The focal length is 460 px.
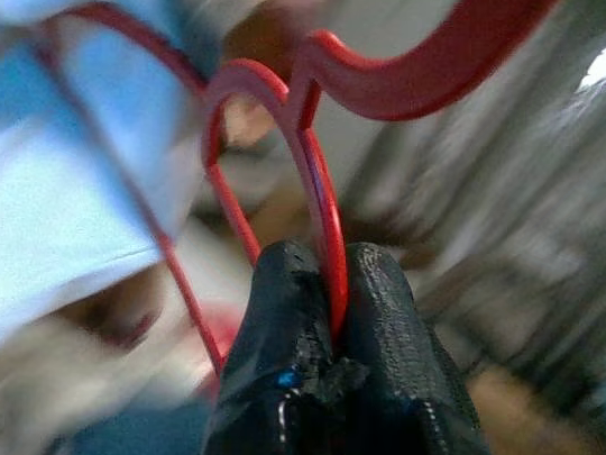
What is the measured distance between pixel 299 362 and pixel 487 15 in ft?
0.164

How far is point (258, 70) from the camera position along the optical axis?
0.282 ft

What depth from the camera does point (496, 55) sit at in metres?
0.056

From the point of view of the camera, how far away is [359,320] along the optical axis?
0.068 metres

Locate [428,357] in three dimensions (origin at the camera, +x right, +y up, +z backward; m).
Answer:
(0.017, -0.018, -0.062)

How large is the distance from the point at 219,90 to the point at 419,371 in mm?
75

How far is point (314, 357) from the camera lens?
2.40 inches

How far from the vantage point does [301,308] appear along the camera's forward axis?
67 mm

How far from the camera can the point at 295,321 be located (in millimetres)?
65

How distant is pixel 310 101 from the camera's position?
71 millimetres

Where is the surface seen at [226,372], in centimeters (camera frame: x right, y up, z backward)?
(-1.1, -2.1, -6.3)

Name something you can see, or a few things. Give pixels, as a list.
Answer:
- hanger [301, 116]

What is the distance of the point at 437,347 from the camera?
0.067m
